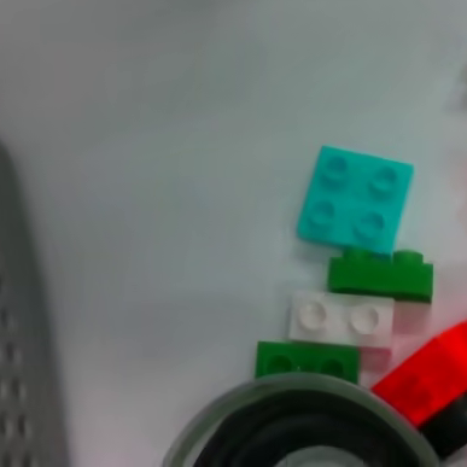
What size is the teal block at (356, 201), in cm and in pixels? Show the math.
True span ≈ 3.0 cm
Opposite edges: (308, 190), (402, 212)
Apparent span = sqrt((402 - 308)^2 + (212 - 190)^2) = 97 px
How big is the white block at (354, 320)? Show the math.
True span ≈ 3.0 cm
Opposite edges: (290, 314), (392, 324)
Apparent span = sqrt((392 - 290)^2 + (324 - 314)^2) = 102 px
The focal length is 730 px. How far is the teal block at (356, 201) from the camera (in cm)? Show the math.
Depth = focal length * true span / apparent span = 730 * 3.0 / 97 = 22.6 cm
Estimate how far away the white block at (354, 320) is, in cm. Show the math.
Depth = focal length * true span / apparent span = 730 * 3.0 / 102 = 21.5 cm
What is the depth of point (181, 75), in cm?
26.4
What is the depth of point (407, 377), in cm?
20.5
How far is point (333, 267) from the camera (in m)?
0.221
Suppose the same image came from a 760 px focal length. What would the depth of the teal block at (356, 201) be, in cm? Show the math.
Depth = focal length * true span / apparent span = 760 * 3.0 / 97 = 23.5 cm
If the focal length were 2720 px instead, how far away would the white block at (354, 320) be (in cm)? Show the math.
Depth = focal length * true span / apparent span = 2720 * 3.0 / 102 = 80.0 cm
